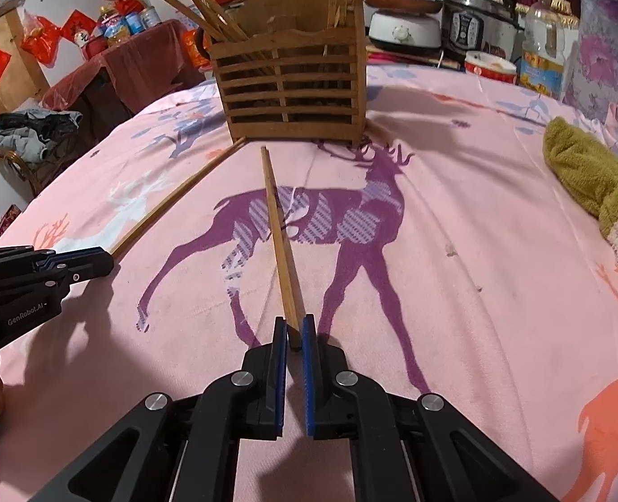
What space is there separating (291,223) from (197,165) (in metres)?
0.14

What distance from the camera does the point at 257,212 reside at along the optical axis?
0.640 feet

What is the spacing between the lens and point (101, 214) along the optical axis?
22.7 cm

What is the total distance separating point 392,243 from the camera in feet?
0.53

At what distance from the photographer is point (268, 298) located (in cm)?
14.7

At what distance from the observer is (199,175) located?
24.0 centimetres

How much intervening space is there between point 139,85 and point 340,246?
6.175 ft

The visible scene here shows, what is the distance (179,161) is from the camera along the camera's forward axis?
27.0 cm

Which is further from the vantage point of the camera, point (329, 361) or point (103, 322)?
point (103, 322)

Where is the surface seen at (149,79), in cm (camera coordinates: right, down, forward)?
(-103.8, -115.0, 133.8)

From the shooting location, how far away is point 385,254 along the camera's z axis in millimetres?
157

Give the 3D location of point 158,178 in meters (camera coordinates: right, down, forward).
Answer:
(-0.157, -0.078, 0.253)

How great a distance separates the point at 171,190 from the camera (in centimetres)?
23.3

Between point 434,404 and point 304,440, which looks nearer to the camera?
point 434,404

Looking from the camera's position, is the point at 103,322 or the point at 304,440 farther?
the point at 103,322

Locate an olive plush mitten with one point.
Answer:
(585, 183)

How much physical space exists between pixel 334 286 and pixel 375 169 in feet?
0.38

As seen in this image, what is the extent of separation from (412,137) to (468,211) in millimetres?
116
